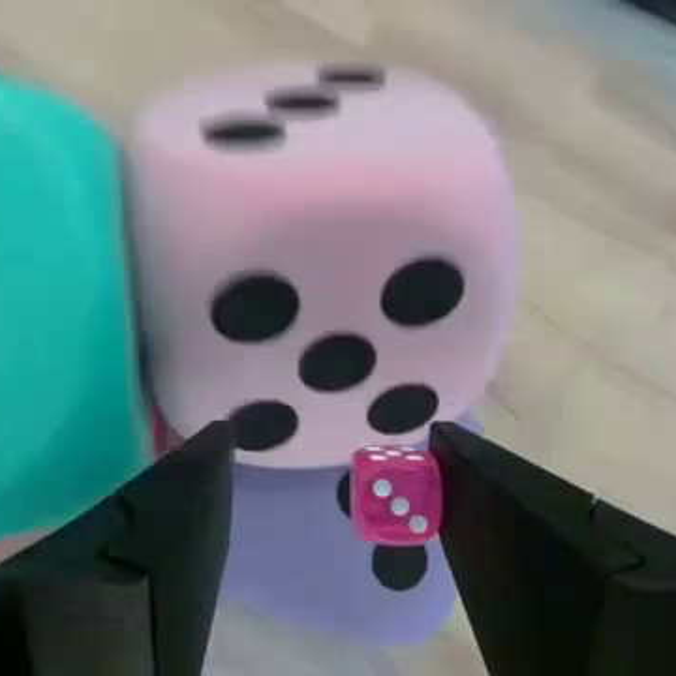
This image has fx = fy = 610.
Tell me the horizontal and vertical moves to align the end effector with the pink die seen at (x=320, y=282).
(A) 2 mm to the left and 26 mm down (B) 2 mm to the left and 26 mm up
B

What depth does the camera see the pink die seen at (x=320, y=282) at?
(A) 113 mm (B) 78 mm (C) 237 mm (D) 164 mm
A

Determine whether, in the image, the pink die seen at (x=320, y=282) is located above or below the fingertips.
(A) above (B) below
A

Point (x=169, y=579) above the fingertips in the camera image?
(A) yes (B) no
B

